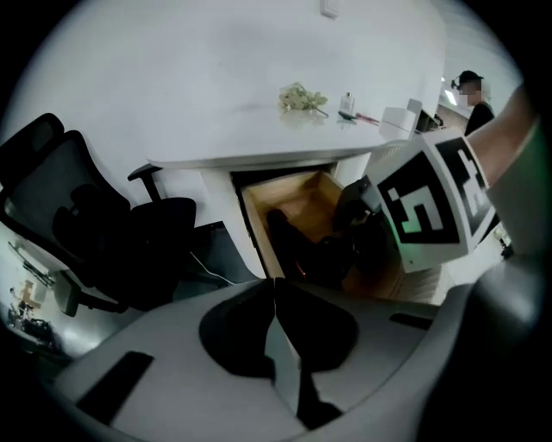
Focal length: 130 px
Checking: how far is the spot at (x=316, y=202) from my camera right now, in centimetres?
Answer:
~31.1 cm
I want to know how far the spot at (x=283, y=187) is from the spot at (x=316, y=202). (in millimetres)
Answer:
~91 mm
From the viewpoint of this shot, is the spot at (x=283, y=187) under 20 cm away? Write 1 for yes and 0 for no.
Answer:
0
